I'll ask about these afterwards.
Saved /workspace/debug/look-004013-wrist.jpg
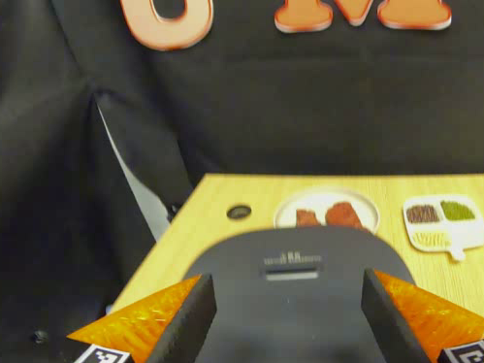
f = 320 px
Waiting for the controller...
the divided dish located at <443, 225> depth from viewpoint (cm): 49
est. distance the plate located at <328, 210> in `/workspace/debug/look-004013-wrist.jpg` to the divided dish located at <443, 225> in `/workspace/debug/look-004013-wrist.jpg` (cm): 24
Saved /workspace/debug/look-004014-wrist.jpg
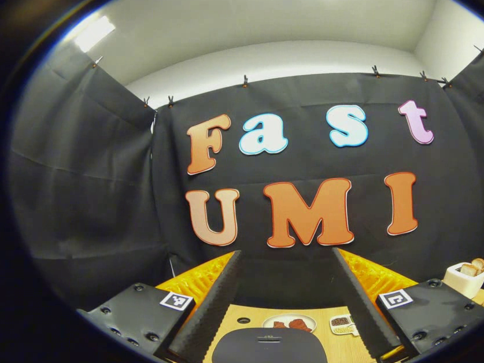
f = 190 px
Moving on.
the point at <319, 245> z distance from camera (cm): 67
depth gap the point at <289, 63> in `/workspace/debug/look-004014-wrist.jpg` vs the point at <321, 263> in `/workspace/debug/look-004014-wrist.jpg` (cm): 60
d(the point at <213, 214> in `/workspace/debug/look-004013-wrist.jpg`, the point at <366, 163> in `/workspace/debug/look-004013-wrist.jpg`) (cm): 39
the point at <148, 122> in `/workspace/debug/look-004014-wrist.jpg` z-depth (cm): 112
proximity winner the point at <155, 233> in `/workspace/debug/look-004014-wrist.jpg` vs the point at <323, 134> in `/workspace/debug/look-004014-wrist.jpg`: point at <323, 134> in `/workspace/debug/look-004014-wrist.jpg`
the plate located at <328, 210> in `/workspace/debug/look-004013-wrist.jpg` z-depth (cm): 62
